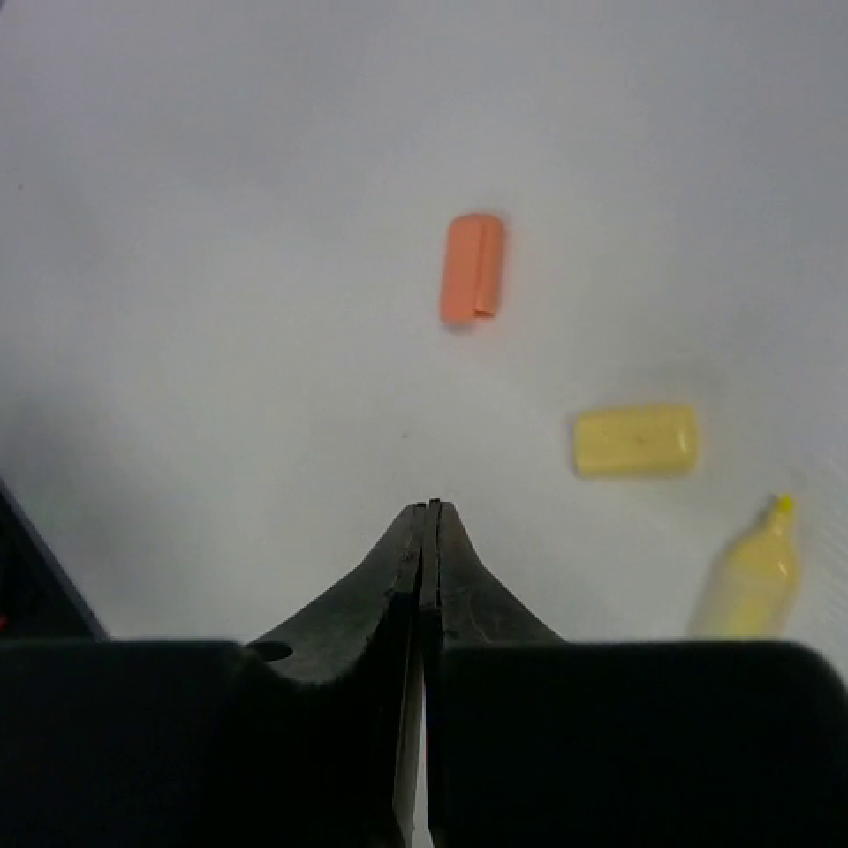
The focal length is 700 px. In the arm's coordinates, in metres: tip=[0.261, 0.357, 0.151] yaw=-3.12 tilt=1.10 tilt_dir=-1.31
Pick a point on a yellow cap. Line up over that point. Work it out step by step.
Yellow cap: pixel (636, 439)
Going straight down, the gripper lands at: (588, 531)
Error right in the picture ~ 0.023 m
Error up in the picture ~ 0.031 m
Picture right, in the arm's axes = (cos(yaw), sin(yaw)) = (cos(-3.12), sin(-3.12)) = (-1.000, -0.022)
Picture up, in the arm's axes = (-sin(yaw), cos(yaw)) = (0.022, -1.000)
Move = error right * picture right + error up * picture up = 0.023 * (-1.000, -0.022) + 0.031 * (0.022, -1.000) = (-0.022, -0.032) m
Goal = tip + move = (0.261, 0.357) + (-0.022, -0.032) = (0.239, 0.325) m
Length of the move = sqrt((-0.022)**2 + (-0.032)**2) = 0.039 m
Lined up before moving (within 0.02 m)? 0.039 >= 0.02, so no
